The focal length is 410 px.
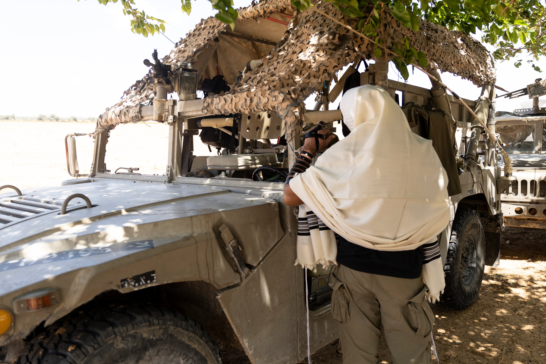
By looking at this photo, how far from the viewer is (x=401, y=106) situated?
3.08m

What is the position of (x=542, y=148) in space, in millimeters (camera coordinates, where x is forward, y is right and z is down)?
(6574, 4335, -535)

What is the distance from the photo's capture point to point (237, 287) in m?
1.91

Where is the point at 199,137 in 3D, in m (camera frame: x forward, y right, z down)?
(3.96, -0.72, -0.43)

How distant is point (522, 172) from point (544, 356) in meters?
2.99

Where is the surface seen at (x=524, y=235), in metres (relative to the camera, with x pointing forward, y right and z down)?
(7.33, 4.52, 0.96)

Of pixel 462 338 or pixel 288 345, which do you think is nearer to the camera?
pixel 288 345

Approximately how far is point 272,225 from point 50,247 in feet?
3.36

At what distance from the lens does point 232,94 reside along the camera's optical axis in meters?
2.65

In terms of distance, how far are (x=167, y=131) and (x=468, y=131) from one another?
2826 mm

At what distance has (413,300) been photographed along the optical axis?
186cm

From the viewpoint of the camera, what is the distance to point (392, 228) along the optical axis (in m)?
1.78

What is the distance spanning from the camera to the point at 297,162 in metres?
2.17

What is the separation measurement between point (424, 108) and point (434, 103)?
31 centimetres

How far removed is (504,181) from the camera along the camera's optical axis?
4282 millimetres

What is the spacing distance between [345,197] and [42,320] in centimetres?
124

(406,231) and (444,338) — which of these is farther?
(444,338)

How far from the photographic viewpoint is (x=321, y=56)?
8.13ft

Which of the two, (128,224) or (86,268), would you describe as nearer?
(86,268)

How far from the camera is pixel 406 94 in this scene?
310 centimetres

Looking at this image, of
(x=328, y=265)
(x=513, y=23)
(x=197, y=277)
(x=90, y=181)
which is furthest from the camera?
(x=90, y=181)

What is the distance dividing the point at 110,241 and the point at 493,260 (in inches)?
175

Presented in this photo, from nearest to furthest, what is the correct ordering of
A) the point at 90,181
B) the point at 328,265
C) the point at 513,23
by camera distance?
the point at 328,265 < the point at 513,23 < the point at 90,181
